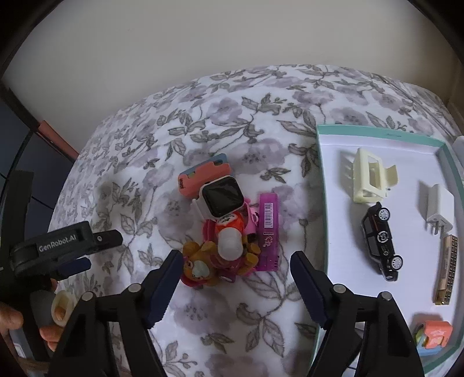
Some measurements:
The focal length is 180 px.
(1) Suppose a robot must pull the teal-rimmed tray at pixel (341, 232), not push it, so it ends up further off-centre in the image. Which side of the teal-rimmed tray at pixel (341, 232) should the gripper hold, right or left?
Solution: Right.
(2) Suppose the black toy car at pixel (381, 240) and a cup placed at the exact middle of the image trade positions. Which way does the cup travel, right or left?
Solution: Right.
(3) If a vertical line is drawn on the image halfway between the smartwatch at pixel (221, 199) and the black toy car at pixel (381, 240), is the smartwatch at pixel (221, 199) to its left or right?
Solution: Left.
(4) Where, left or right, would the cream hair clip at pixel (369, 177) be in a top-bottom flipped copy of the picture?
Solution: Right.
